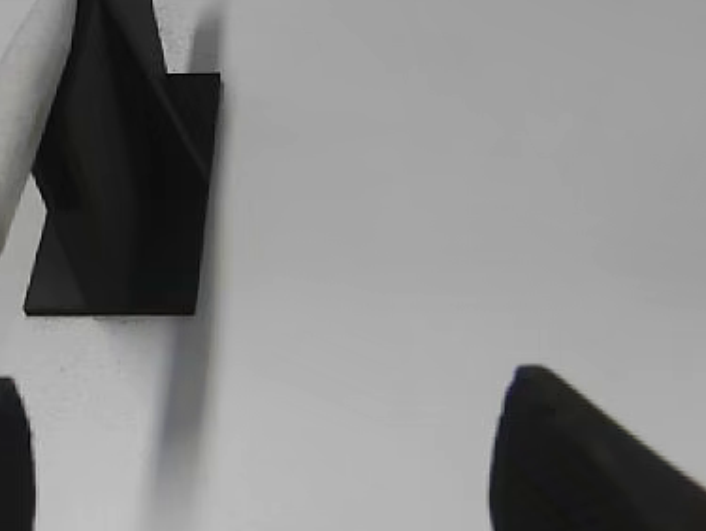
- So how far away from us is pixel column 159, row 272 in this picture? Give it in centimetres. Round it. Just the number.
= 42
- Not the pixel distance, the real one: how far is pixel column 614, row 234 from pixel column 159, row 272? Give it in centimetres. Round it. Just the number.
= 21
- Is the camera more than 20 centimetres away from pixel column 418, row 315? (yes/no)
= Yes.
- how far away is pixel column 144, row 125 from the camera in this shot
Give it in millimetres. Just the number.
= 421
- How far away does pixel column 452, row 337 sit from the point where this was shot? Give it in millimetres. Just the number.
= 406
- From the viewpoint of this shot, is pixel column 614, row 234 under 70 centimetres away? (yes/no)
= Yes.
